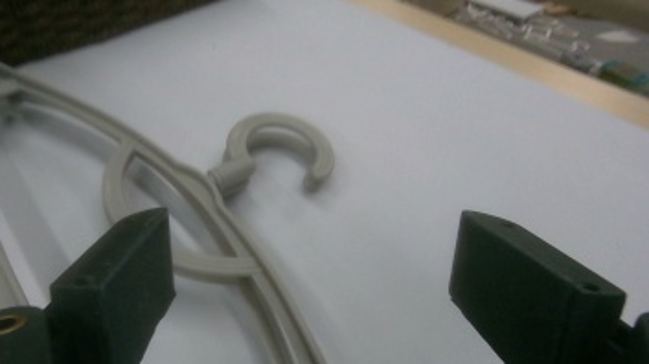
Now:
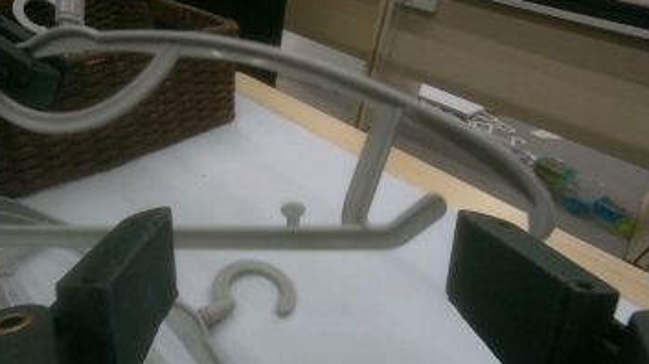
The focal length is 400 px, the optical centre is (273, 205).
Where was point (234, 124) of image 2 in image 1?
out of view
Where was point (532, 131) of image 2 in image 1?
[600, 34]
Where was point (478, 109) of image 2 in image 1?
[535, 10]
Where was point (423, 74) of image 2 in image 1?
out of view
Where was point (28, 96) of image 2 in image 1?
moved
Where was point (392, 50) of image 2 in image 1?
out of view
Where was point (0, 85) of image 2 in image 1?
moved
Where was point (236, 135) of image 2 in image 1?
[253, 3]
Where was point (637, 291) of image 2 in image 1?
out of view
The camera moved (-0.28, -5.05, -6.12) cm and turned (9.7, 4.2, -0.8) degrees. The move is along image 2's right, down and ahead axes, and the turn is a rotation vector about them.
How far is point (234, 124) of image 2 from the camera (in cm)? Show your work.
In image 1: out of view, so can't triangulate
Depth ≈ 52.9 cm
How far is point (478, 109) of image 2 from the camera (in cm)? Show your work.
In image 1: (535, 10)
Lens distortion: small
Without the rotation = (535, 10) rotated by (-9.7, -4.2, 0.8) degrees = (483, 97)
Disparity in y = 97 − 109 = -12 px
Pixels from centre = 97 − 205 = -108 px
Depth = (focal length × move down − pixels from centre × move ahead) ÷ disparity = (400 × (-5.05) − (-108) × (-6.12)) ÷ (-12) = (-2020 − 660.96) ÷ (-12) = -2680.96 ÷ (-12) = 223.4 cm
